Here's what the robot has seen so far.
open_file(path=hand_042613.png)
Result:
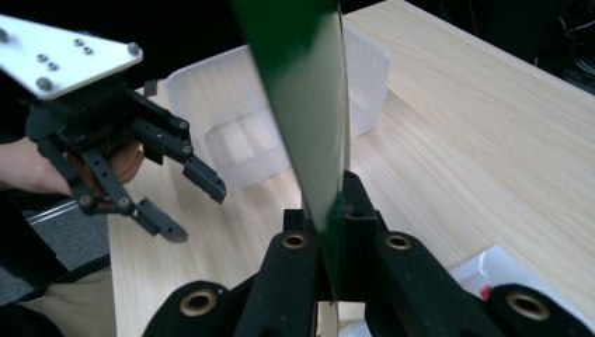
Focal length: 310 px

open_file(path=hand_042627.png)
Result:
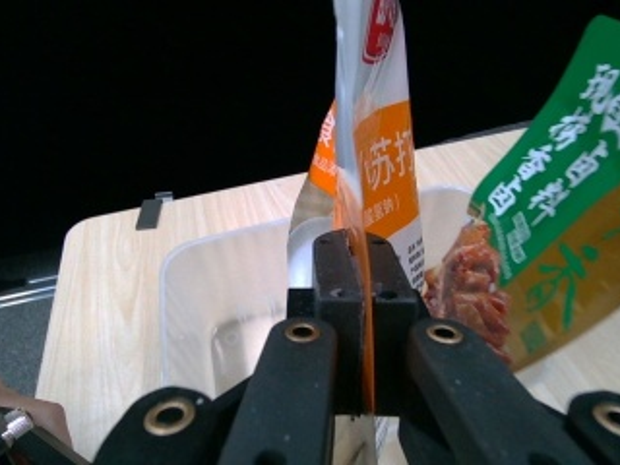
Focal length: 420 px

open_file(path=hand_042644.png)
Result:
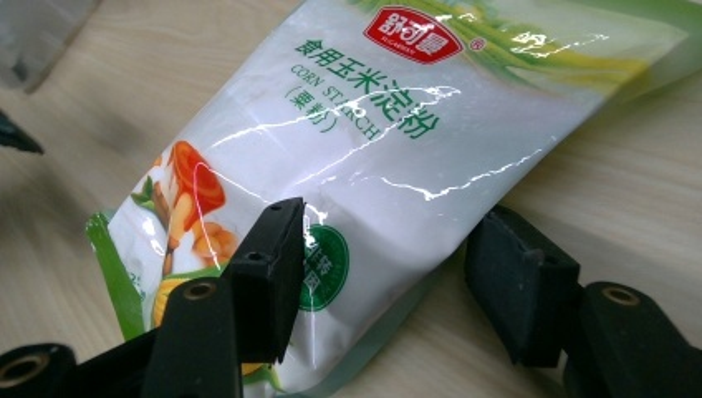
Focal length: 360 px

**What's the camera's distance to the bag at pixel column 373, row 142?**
10 centimetres

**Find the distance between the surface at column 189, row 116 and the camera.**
21 centimetres

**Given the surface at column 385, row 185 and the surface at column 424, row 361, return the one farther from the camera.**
the surface at column 424, row 361

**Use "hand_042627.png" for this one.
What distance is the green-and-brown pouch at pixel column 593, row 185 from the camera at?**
20 centimetres

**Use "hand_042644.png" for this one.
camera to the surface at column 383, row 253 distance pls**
9 centimetres

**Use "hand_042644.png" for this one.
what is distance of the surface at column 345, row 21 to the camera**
13 centimetres

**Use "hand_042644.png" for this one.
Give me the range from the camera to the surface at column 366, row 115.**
10 centimetres

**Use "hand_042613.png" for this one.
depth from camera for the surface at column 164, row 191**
37 centimetres

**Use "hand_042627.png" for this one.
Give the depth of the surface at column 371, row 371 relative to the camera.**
8 centimetres

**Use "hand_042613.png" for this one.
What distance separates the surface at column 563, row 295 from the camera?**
25 centimetres

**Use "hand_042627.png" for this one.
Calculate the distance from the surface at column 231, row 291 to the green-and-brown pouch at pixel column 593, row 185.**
25 centimetres

